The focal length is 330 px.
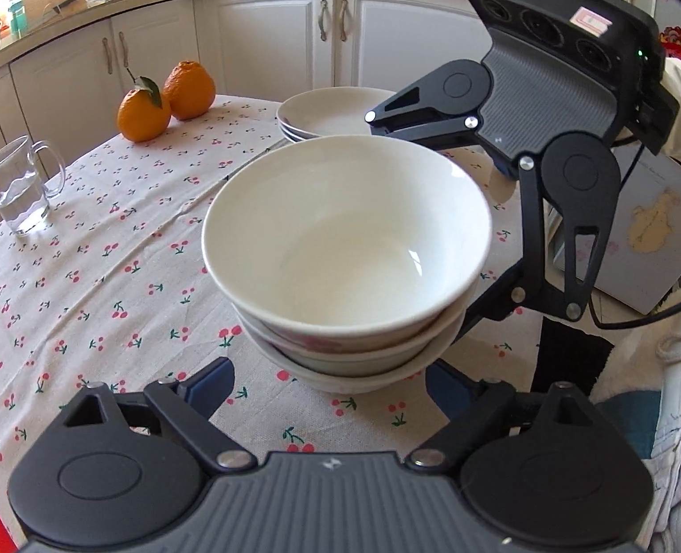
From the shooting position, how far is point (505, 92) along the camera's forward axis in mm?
140

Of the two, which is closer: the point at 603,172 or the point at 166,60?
the point at 603,172

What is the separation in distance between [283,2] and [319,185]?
3.410 feet

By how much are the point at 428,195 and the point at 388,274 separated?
40 mm

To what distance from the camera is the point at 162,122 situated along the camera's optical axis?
1.204 feet

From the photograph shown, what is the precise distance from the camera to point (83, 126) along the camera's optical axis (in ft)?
2.497

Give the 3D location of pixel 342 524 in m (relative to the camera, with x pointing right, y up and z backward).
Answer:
(0.001, -0.039, -0.042)

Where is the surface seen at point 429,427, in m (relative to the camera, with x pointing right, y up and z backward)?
(0.047, -0.078, -0.155)

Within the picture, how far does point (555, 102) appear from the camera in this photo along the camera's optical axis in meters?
0.121

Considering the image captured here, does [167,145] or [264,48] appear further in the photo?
[264,48]

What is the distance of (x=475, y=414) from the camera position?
7.6cm

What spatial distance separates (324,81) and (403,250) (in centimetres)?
100.4

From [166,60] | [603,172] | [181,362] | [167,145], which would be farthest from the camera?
[166,60]

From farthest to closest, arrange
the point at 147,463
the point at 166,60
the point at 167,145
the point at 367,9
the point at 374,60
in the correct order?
the point at 166,60 → the point at 374,60 → the point at 367,9 → the point at 167,145 → the point at 147,463

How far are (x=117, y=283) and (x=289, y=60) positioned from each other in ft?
3.367

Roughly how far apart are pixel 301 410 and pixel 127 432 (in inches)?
4.37

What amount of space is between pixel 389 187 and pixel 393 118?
0.066m

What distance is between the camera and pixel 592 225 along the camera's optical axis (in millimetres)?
111

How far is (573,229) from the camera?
117 millimetres

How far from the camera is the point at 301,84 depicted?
3.226 ft

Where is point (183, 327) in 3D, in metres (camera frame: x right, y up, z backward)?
(-0.098, -0.032, -0.189)

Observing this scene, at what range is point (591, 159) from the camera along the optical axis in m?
0.112

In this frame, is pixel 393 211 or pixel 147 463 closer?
pixel 147 463
